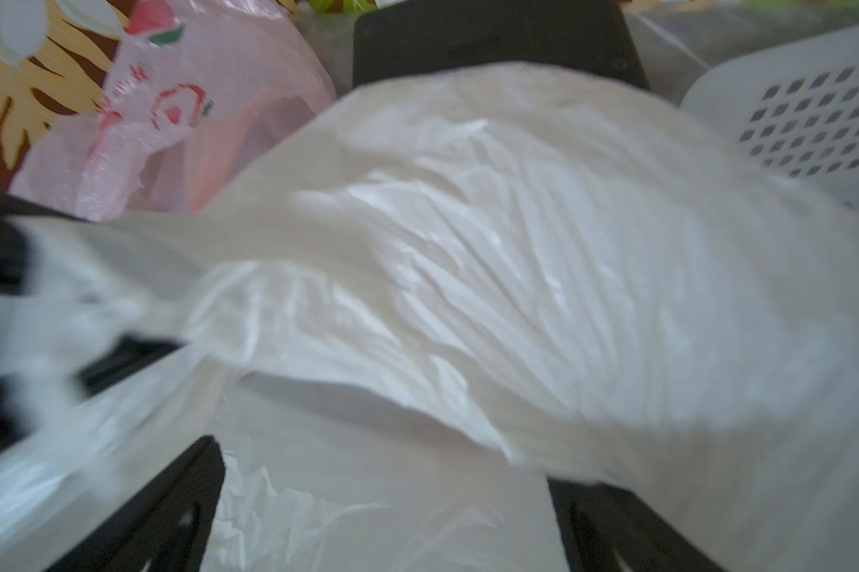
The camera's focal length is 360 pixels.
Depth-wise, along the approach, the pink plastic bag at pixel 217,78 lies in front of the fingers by 253mm.
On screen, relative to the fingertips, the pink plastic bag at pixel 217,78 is higher.
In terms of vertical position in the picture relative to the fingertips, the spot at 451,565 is further down.
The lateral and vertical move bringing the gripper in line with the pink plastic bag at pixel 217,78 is 136mm to the left and 79mm up.
